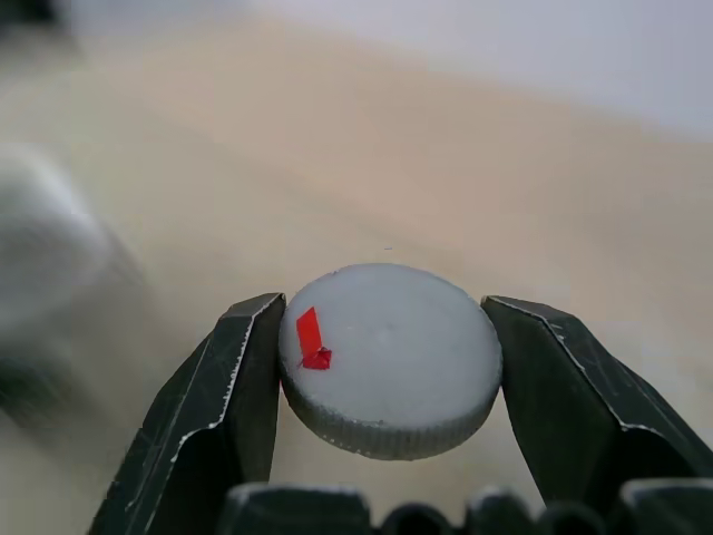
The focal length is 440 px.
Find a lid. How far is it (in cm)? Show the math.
Position in the image: (390, 358)
Edges: (281, 361), (501, 361)
Span in pixels = 501 - 281 = 220 px
True span ≈ 4.3 cm
Distance from the camera = focal length · true span / span in pixels = 440 · 4.3 / 220 = 8.6 cm
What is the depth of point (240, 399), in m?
0.06
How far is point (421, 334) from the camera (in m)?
0.09
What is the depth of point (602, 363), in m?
0.07
